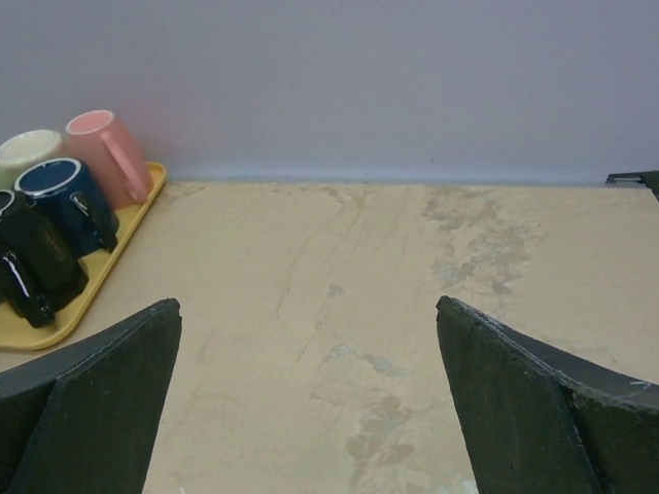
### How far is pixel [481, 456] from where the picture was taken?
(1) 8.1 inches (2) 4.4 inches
(2) 4.4 inches

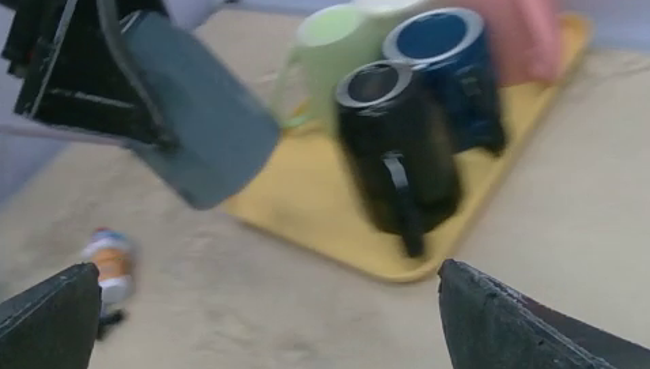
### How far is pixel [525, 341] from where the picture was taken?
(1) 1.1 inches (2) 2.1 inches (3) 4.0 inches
(3) 4.0 inches

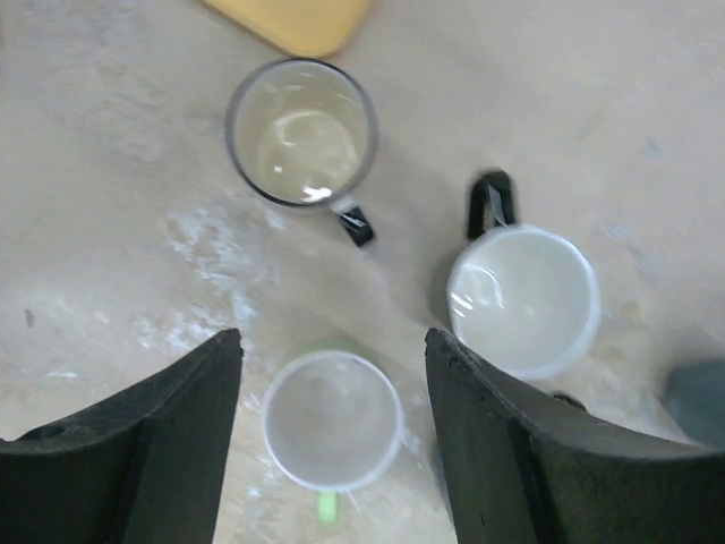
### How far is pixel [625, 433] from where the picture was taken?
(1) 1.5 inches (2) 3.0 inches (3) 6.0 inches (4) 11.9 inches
(2) 3.0 inches

